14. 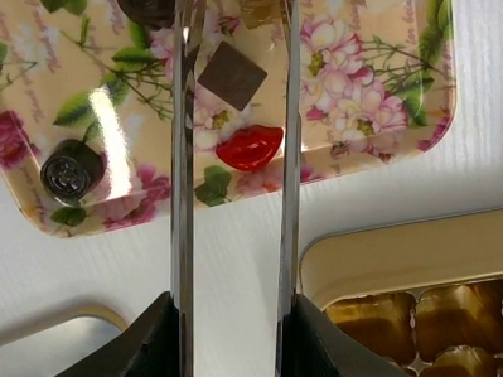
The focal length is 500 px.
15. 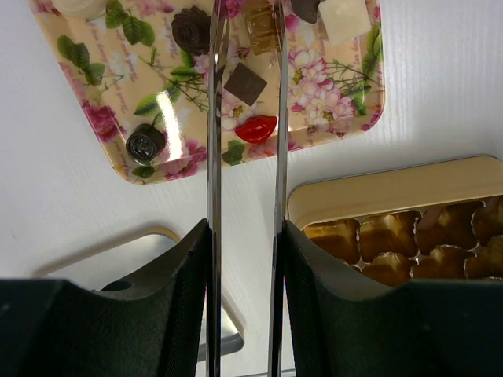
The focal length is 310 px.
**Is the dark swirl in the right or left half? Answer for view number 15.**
left

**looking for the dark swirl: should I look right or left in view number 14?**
left

